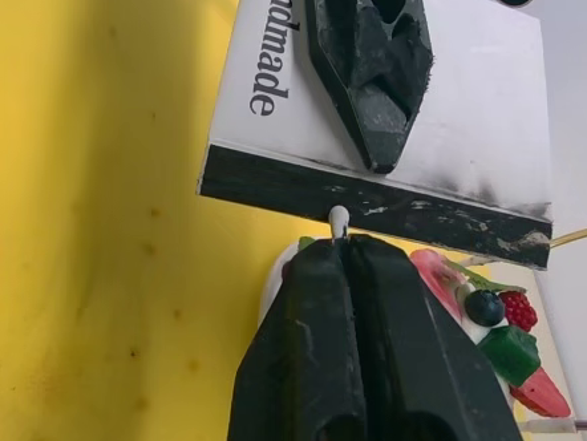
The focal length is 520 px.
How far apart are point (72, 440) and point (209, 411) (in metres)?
0.049

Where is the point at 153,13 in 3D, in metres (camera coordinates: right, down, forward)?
(-0.063, -0.093, 0.231)

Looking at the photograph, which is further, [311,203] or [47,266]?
[47,266]

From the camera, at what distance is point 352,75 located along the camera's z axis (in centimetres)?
10.9

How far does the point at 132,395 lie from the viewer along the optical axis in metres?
0.157

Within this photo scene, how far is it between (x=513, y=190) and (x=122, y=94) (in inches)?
5.74

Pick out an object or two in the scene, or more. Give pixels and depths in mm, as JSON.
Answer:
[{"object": "match", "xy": [339, 219], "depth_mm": 108}]

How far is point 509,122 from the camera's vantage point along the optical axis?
0.413ft

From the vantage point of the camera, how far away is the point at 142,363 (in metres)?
0.164

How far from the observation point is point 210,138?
0.106 metres

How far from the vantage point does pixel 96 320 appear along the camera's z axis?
0.156m

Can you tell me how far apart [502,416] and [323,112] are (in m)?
0.072

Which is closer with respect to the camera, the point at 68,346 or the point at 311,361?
the point at 311,361

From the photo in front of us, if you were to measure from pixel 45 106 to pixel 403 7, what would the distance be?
0.391ft

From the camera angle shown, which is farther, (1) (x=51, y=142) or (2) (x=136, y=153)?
(2) (x=136, y=153)

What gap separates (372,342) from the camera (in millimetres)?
70

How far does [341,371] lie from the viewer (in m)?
0.064

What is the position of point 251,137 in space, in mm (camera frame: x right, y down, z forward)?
(-9, -17, 108)
